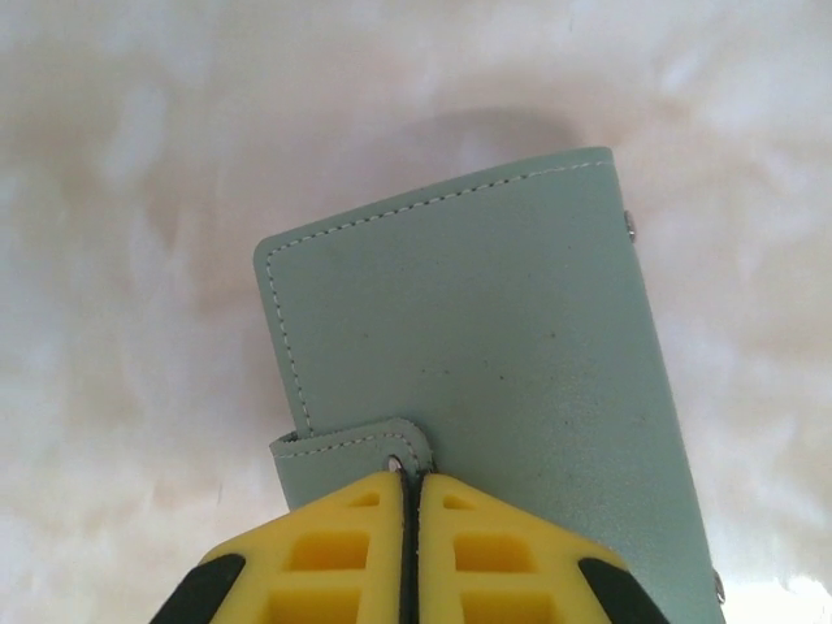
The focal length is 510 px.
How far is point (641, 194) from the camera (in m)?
0.110
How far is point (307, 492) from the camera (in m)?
0.103
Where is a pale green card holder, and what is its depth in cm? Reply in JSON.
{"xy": [460, 324], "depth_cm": 9.5}
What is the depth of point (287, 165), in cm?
12.1
